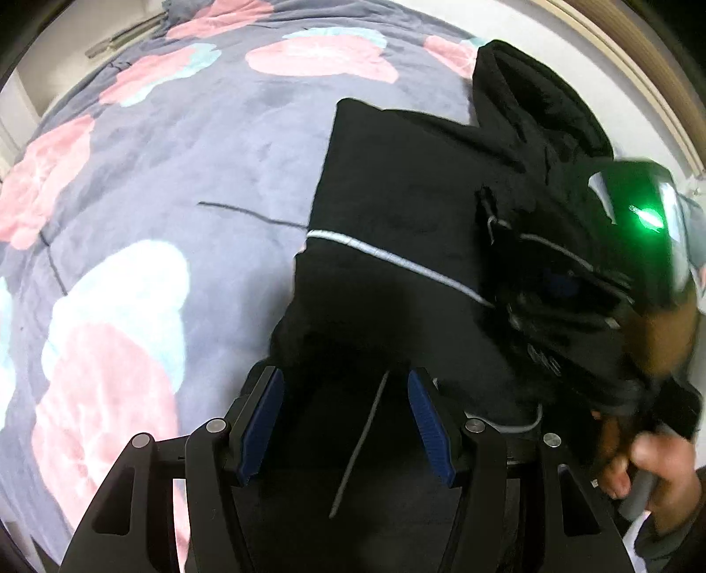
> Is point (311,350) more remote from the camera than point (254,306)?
Nope
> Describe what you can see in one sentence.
A black garment with pale grey piping lies on a grey bedcover patterned with pink and light blue flowers, while a person's hand at the right holds a black device with a glowing green light.
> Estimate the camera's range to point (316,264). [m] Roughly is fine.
Roughly 0.16 m
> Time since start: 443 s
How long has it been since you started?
443 seconds
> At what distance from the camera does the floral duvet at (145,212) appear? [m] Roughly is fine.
Roughly 0.18 m
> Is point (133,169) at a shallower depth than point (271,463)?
Nope
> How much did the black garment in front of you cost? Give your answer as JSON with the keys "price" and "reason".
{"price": null, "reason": "I can't tell what the garment cost from the photo."}
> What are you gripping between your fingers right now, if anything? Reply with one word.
Nothing
